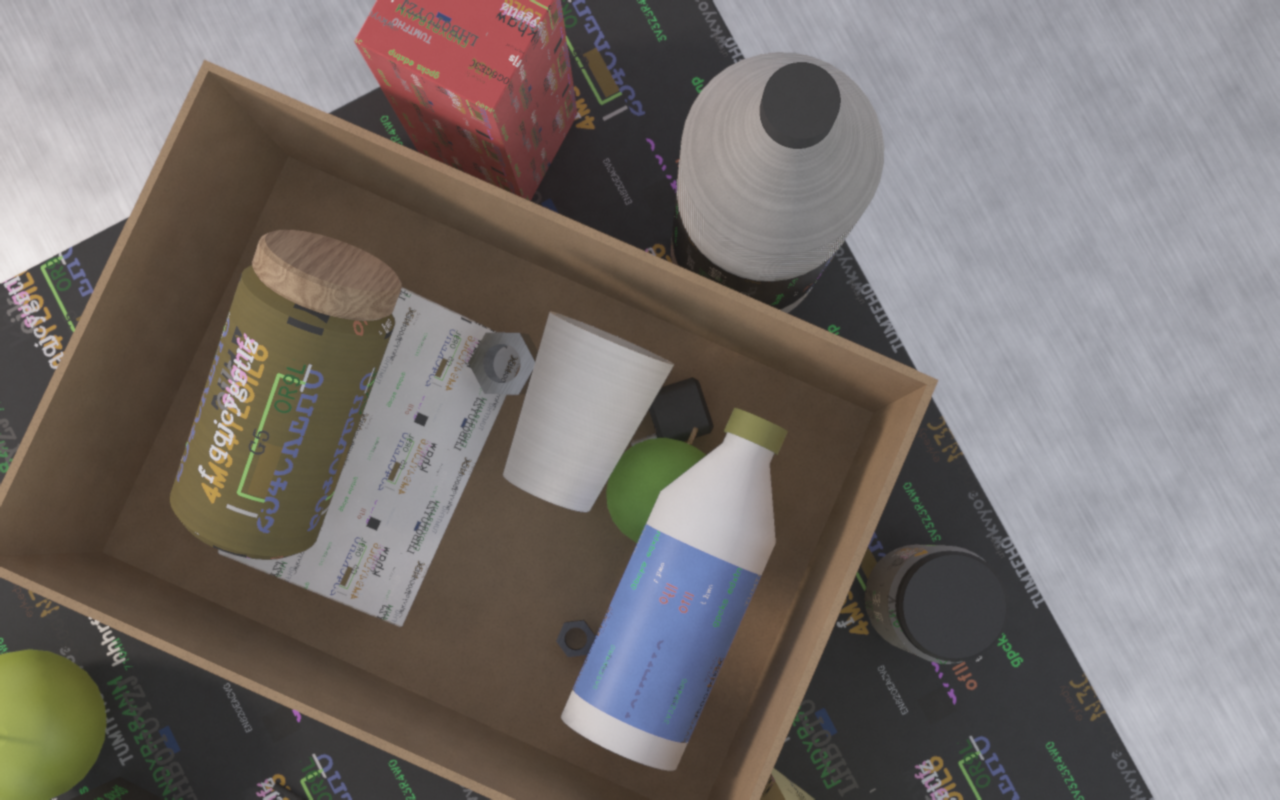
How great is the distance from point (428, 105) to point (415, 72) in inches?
2.20

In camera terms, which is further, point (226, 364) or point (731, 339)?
point (731, 339)

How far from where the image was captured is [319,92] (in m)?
1.748

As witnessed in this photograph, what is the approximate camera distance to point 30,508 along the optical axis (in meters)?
0.751

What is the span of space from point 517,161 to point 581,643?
0.274 meters

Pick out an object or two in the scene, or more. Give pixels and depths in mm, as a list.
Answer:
- plug (679, 412): 871 mm
- nut (486, 362): 808 mm

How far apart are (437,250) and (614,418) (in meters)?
0.190

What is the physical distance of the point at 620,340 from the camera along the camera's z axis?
32.38 inches

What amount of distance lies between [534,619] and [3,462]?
32.0 cm

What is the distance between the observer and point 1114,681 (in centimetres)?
169.0

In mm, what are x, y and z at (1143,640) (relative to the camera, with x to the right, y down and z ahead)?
(554, 265, 1694)

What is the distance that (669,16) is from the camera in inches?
35.83

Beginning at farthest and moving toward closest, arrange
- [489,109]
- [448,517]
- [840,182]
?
[448,517]
[489,109]
[840,182]

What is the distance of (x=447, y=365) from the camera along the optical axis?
0.817 metres

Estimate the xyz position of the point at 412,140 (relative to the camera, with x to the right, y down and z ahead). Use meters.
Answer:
(-0.129, -0.147, 0.873)

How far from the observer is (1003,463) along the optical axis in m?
1.711

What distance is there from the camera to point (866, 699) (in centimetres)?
87.5

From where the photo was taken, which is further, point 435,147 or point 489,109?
point 435,147
